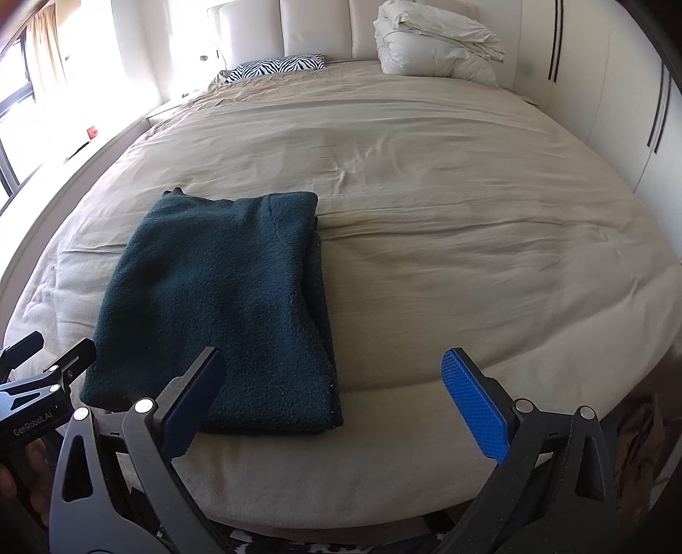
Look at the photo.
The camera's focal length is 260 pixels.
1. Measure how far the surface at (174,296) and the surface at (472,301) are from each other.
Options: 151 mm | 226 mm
226 mm
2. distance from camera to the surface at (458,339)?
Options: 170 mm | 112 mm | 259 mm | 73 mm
170 mm
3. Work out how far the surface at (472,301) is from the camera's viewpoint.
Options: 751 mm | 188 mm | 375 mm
188 mm
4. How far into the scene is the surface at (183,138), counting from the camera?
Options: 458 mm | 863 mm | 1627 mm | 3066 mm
458 mm
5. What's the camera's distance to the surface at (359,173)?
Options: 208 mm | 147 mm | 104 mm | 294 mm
294 mm
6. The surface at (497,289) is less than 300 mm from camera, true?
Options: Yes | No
Yes
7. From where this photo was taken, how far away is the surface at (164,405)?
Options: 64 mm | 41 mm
64 mm
